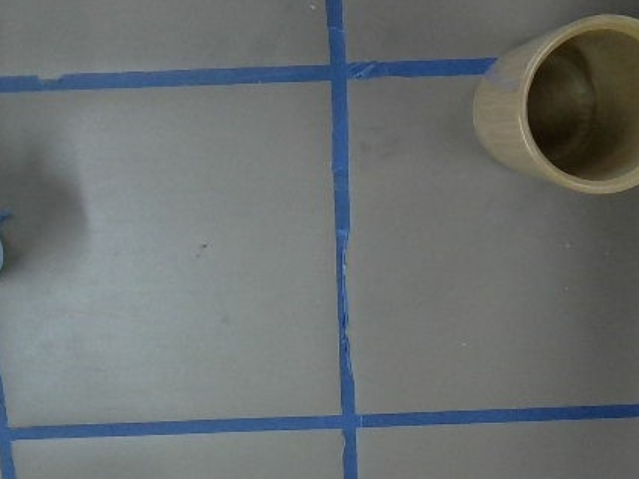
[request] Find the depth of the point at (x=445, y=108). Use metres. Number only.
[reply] 0.454
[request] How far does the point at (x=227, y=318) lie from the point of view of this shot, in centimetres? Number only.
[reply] 48.8
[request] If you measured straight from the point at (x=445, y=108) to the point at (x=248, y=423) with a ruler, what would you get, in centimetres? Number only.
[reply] 25.7
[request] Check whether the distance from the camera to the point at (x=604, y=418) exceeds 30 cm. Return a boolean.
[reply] true
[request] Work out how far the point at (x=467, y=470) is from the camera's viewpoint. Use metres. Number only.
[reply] 0.499
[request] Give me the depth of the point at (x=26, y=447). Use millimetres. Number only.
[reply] 514
